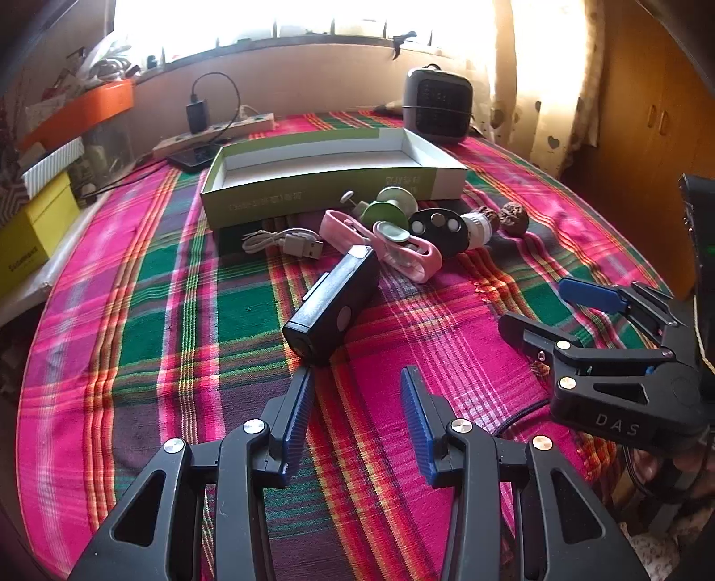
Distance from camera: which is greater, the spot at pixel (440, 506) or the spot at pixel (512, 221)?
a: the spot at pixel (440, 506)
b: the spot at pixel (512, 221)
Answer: b
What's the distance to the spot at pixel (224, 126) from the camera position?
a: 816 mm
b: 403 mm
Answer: b
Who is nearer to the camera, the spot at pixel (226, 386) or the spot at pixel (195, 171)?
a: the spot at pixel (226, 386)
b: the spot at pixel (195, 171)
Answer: a
